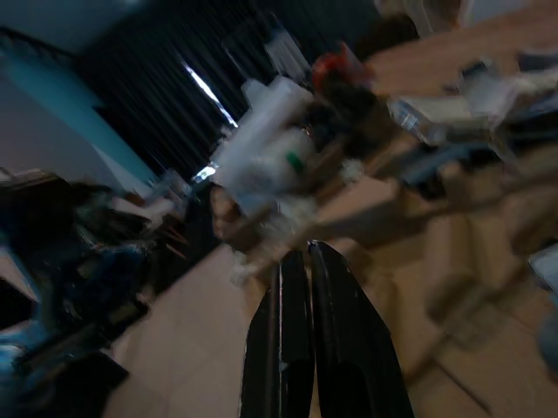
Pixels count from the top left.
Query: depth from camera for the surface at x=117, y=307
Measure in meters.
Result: 0.224 meters
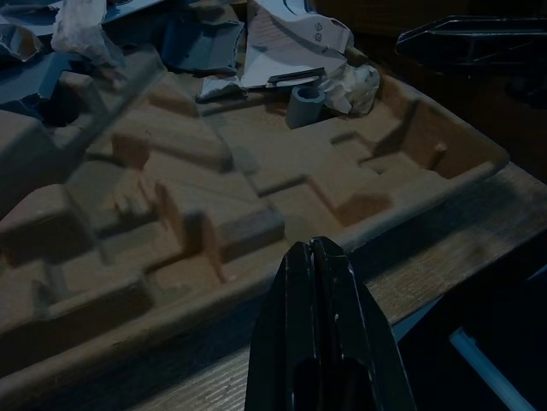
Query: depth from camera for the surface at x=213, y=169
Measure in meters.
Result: 0.220 meters
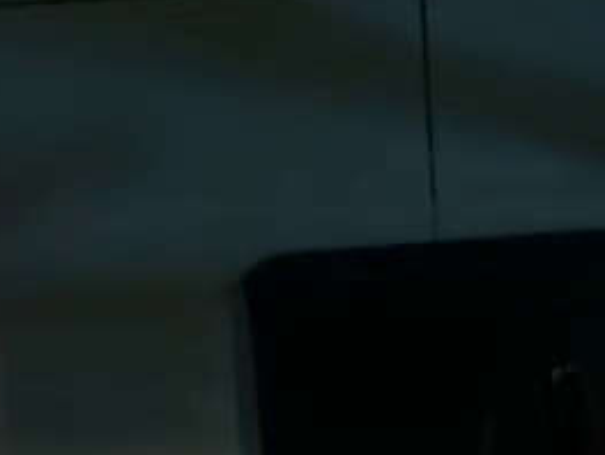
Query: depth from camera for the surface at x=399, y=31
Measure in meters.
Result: 0.711 meters
